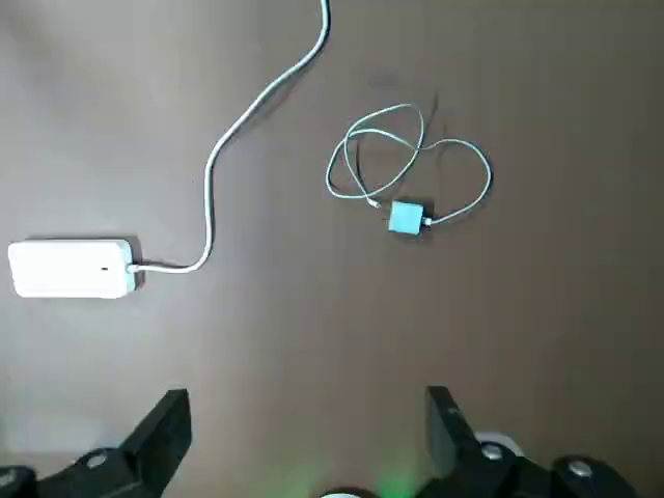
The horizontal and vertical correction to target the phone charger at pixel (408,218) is 11.3cm right and 5.2cm up.
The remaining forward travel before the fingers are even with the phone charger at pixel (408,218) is 42.5cm.
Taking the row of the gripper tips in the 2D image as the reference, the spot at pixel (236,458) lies below it.
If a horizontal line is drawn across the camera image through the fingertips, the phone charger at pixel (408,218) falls above it.
